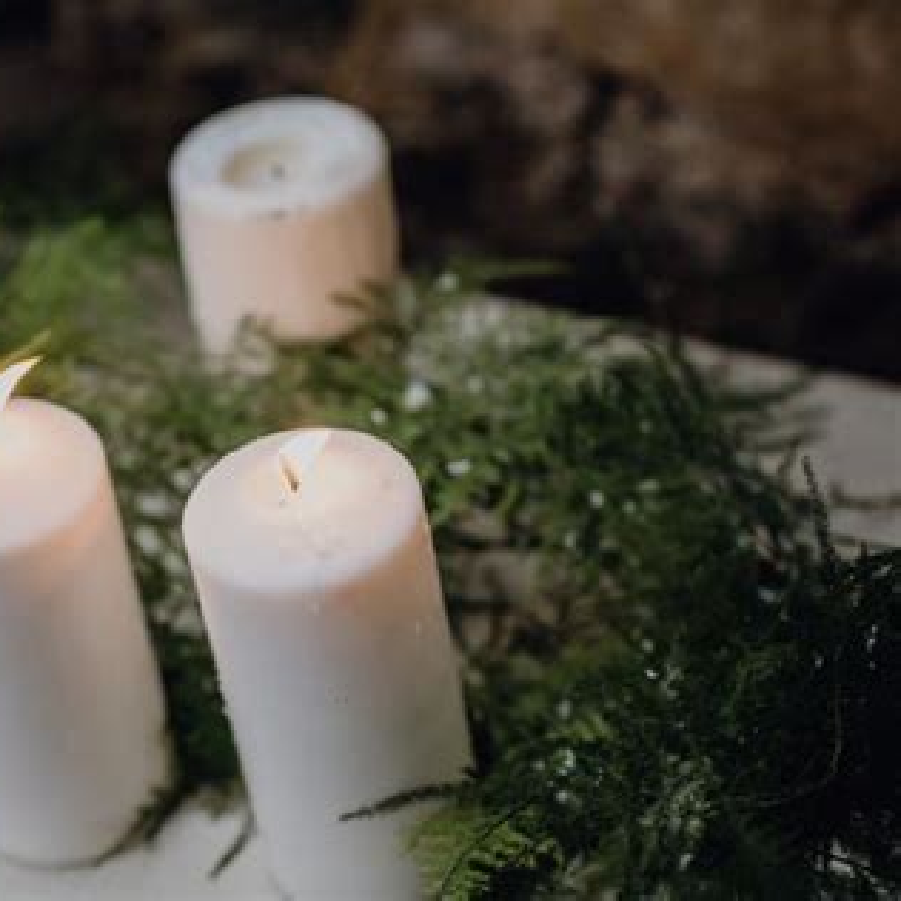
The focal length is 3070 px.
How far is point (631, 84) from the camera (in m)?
1.356
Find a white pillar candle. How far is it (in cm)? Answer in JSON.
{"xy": [27, 623], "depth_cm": 92.0}
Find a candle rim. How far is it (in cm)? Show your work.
Pixel: (306, 565)
Edge pixels: (183, 534), (423, 503)
Size in pixels = √((423 − 183)² + (534 − 503)²) = 242 px
Real size ≈ 6.9 cm
Depth = focal length × real size ÷ size in pixels = 3070 × 6.9 ÷ 242 = 87.5 cm
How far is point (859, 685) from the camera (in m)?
0.880
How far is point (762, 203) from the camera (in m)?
1.334
